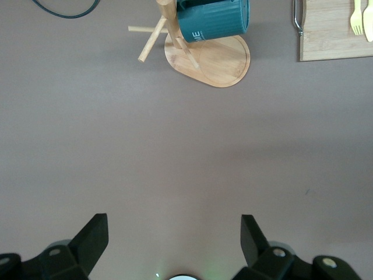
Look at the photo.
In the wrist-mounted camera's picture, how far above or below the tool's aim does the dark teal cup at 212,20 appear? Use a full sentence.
To bring the jaws onto the dark teal cup at 212,20 vertically in the wrist view, the gripper should travel 22.7 centimetres up.
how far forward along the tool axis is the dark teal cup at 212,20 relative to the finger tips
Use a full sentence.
Along the gripper's pointing direction, the dark teal cup at 212,20 lies ahead of the fingertips by 18.7 centimetres.
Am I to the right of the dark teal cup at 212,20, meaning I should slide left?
no
